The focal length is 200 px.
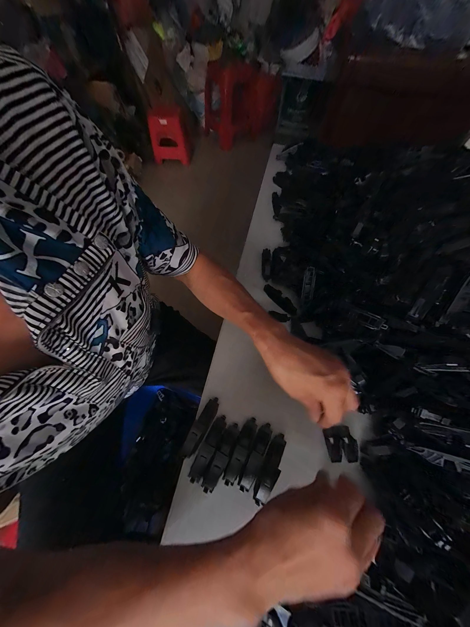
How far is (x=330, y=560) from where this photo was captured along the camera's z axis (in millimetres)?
156

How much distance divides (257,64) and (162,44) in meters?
0.821

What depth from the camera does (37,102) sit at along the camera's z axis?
0.138 m

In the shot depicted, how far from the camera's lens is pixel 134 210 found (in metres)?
0.215

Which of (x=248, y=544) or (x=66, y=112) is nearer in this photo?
(x=66, y=112)

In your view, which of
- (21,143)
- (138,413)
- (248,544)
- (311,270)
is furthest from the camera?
(138,413)

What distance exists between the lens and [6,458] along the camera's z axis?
0.166m

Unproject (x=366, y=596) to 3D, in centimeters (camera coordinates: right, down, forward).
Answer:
(13.2, 28.5, 20.4)

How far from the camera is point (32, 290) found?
5.67 inches

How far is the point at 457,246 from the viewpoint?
0.261 metres

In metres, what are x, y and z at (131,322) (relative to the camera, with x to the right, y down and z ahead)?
(-0.120, 0.010, 0.233)

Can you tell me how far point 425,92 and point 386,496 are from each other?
82.9 centimetres

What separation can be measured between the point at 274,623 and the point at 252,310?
32.1cm

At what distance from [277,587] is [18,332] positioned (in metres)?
0.282

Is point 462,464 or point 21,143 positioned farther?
point 462,464

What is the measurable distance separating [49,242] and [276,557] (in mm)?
300

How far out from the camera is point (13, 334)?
153 mm

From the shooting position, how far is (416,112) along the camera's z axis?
0.548m

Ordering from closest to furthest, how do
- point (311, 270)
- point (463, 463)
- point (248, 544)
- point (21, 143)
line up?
point (21, 143) → point (248, 544) → point (463, 463) → point (311, 270)

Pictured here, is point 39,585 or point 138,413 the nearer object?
point 39,585

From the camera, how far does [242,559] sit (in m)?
0.165

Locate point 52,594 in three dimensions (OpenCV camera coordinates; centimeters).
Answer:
(-15.3, 23.6, 17.0)

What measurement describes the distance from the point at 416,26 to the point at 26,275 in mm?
1036
